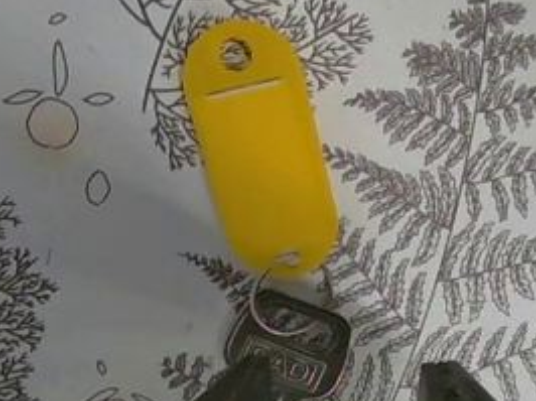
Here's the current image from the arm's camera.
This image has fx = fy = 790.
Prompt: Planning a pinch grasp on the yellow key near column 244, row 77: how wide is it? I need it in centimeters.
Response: 2.2 centimeters

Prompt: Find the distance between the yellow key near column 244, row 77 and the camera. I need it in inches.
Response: 5.7 inches

